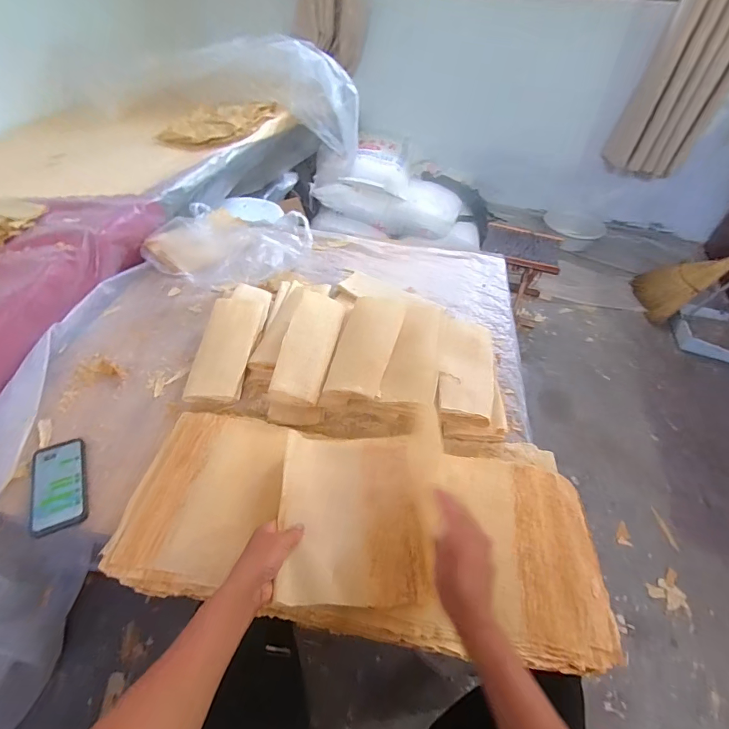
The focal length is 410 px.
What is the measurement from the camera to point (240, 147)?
1453 mm

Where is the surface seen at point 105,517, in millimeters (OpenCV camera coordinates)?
(-420, 248, 663)

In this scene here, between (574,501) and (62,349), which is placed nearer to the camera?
(574,501)

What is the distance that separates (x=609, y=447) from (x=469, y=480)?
944 mm

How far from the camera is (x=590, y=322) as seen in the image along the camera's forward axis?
1856mm

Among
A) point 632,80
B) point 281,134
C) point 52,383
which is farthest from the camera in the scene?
point 632,80

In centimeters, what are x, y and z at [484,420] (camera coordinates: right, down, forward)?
(22.7, 10.6, 77.2)

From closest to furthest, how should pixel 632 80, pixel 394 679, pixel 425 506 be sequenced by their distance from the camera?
pixel 425 506 < pixel 394 679 < pixel 632 80

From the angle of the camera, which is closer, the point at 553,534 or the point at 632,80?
the point at 553,534

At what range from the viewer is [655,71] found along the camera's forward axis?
1862 mm

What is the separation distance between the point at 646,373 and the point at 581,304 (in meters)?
0.448

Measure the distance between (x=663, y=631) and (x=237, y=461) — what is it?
113.8cm

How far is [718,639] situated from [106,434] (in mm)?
1499

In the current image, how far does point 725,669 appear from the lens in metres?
0.978

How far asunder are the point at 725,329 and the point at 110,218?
7.614 ft

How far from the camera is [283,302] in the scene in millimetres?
1036

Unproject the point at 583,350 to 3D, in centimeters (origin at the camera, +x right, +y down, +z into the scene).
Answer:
(89.3, -5.8, 166.1)

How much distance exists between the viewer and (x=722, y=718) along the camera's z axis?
918mm

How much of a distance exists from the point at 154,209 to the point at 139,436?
0.694m

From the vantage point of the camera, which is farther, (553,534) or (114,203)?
(114,203)

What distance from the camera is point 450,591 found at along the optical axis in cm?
45.5

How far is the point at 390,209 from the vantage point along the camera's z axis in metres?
2.016

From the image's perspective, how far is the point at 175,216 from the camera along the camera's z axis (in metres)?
1.202
